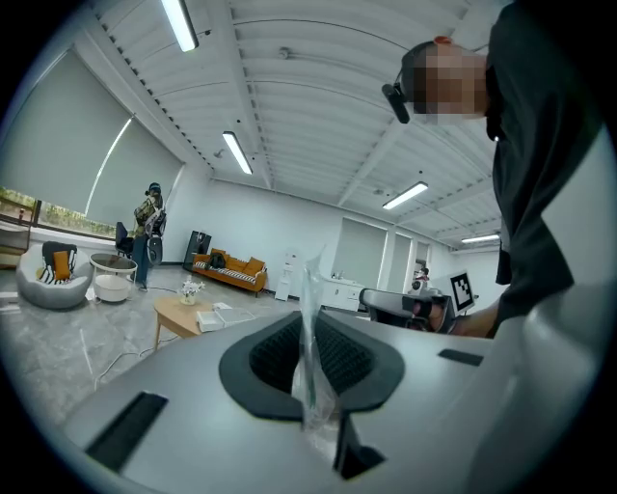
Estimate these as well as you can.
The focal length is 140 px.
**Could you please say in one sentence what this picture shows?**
This is a fisheye view from a gripper holding a clear plastic item, with a person in dark clothing leaning in at the right and a furnished room behind.

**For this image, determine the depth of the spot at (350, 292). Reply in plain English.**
It's about 3.52 m away.

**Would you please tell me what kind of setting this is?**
It is a bright indoor room with white walls and a grey floor, furnished like a lounge or showroom.

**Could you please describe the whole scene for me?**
A grey device with a dark gripping part fills the foreground, with a clear, crinkled plastic item in the middle. Behind it are a wooden table with white flowers, an orange sofa by the far wall and a rounded grey armchair on the left. A person in dark clothing with a device on their head leans in on the right, and someone else stands near the covered windows on the left.

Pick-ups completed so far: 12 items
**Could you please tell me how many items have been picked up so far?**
So far, 12 items have been picked up.

